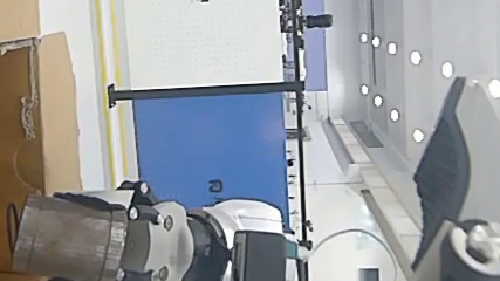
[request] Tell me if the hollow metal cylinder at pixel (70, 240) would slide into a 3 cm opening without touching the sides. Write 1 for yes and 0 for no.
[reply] 0
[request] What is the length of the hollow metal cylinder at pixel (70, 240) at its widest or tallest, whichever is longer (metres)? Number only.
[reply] 0.071
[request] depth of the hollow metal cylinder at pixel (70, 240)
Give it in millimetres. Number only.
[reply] 370
